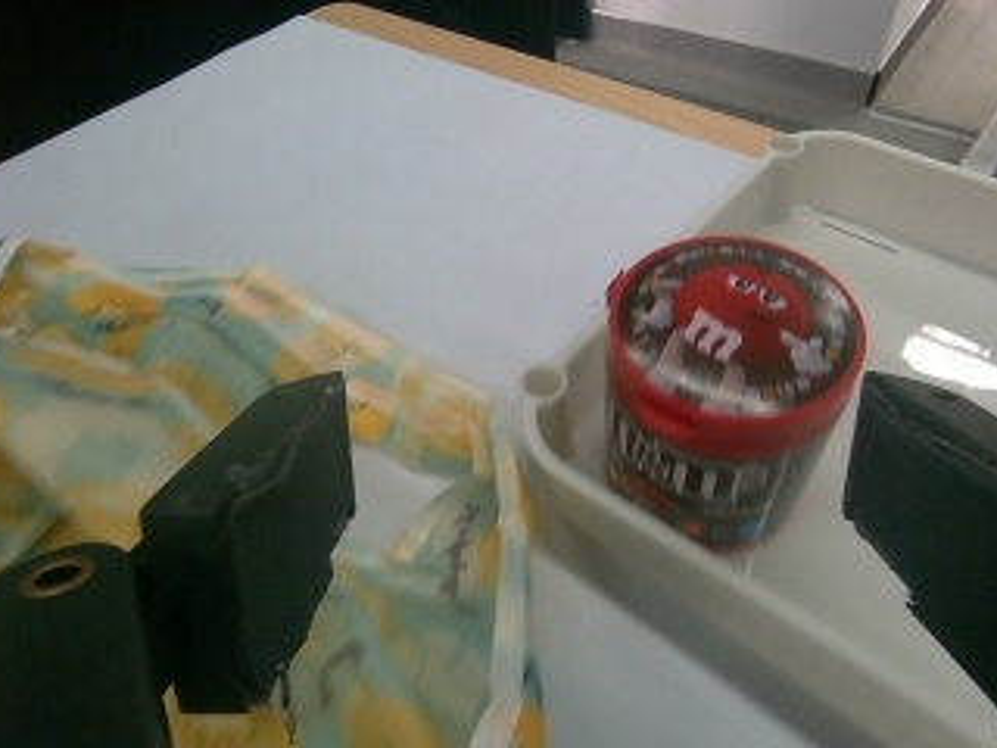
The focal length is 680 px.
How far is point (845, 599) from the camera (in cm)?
20.1
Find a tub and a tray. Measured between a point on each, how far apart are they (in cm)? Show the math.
Tub: at (730, 388), depth: about 15.8 cm
Tray: at (973, 201), depth: about 26.9 cm
Difference across the image: about 14.8 cm
Depth difference = 26.9 - 15.8 = 11.1 cm
Straight-line distance = sqrt(difference across the image^2 + depth difference^2) = sqrt(14.8^2 + 11.1^2) = 18.5 cm
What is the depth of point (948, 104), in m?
1.496
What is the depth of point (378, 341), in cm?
25.8
